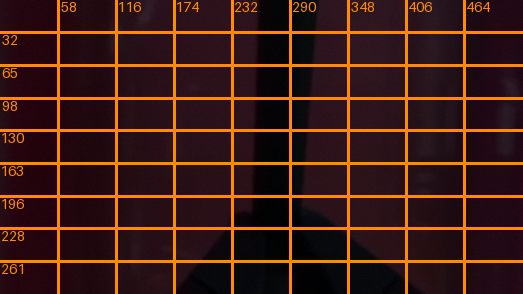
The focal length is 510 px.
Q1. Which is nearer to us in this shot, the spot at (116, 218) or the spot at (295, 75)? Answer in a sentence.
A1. Of the spot at (116, 218) and the spot at (295, 75), the lower depth value goes to the spot at (295, 75).

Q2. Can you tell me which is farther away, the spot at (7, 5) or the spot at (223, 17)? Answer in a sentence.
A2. Comparing how far the spot at (7, 5) and the spot at (223, 17) are from the camera, the farther is the spot at (223, 17).

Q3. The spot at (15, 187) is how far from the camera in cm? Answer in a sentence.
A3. The z-distance from the camera to the spot at (15, 187) is 15.7 cm.

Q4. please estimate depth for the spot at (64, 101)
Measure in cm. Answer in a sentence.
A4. The spot at (64, 101) has a depth from the camera of 16.5 cm.

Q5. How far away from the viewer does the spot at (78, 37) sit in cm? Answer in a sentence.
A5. The estimated depth of the spot at (78, 37) from the camera is 16.7 cm.

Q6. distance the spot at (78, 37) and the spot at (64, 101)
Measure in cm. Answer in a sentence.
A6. The estimated distance from the spot at (64, 101) to the spot at (78, 37) is 2.2 cm.

